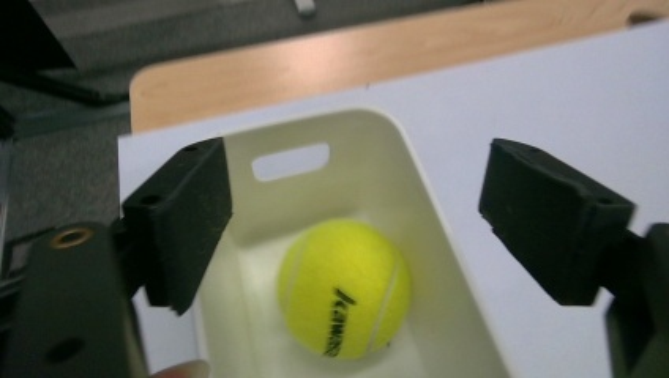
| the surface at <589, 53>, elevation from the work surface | 1.6 cm. |
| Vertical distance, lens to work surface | 20.7 cm. |
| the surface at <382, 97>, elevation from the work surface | 1.7 cm. |
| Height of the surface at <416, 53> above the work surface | 0.0 cm. |
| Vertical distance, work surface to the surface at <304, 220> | 1.8 cm. |
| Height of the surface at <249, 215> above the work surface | 3.5 cm. |
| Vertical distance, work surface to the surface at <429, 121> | 1.5 cm. |
